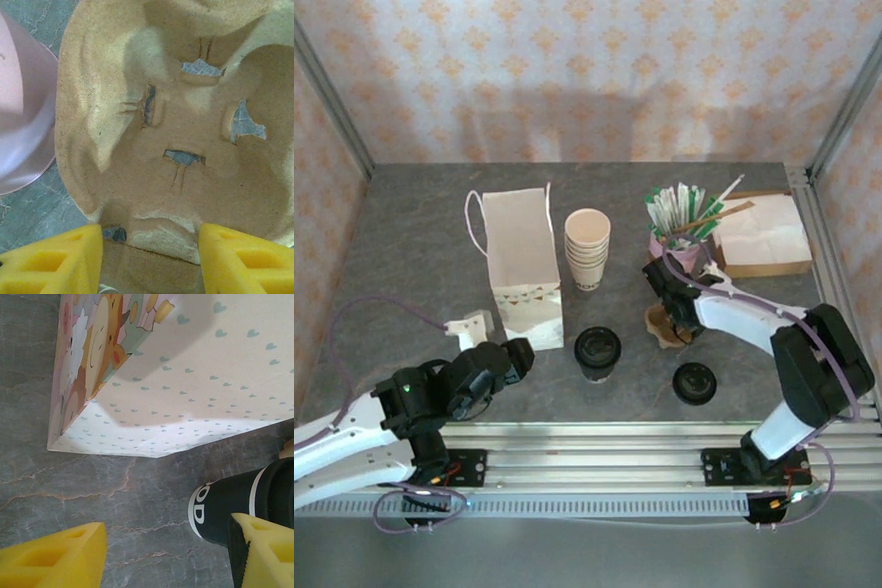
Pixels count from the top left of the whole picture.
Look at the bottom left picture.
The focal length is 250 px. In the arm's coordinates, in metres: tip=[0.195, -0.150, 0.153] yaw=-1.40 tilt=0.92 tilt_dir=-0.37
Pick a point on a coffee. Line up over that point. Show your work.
Coffee: pixel (269, 501)
Where the gripper would land: (71, 519)
Error right in the picture ≈ 0.110 m
Error up in the picture ≈ 0.013 m
Picture right, in the arm's axes = (cos(yaw), sin(yaw)) = (cos(-1.40), sin(-1.40)) = (0.170, -0.985)
Picture up, in the arm's axes = (-sin(yaw), cos(yaw)) = (0.985, 0.170)
Move = error right × picture right + error up × picture up = 0.110 × (0.170, -0.985) + 0.013 × (0.985, 0.170) = (0.032, -0.106) m
Target = tip + move = (0.195, -0.150) + (0.032, -0.106) = (0.227, -0.256) m
Length of the move = √(0.032² + (-0.106)²) = 0.111 m
Lined up to begin with (within 0.02 m)? 0.111 ≥ 0.02, so no
